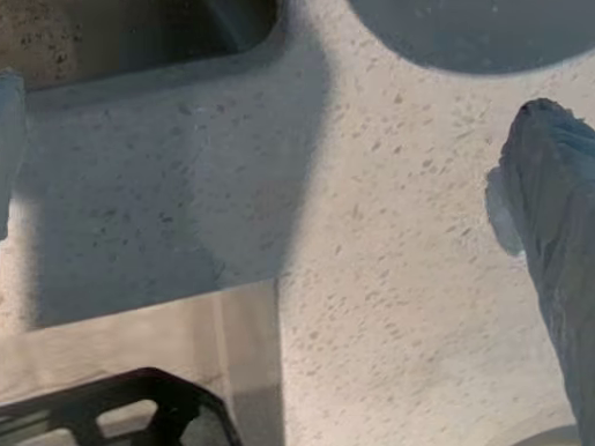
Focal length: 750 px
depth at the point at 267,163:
28 cm
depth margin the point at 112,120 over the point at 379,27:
4 cm
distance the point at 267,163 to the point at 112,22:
8 cm
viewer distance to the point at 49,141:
25 cm
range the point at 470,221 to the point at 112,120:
16 cm
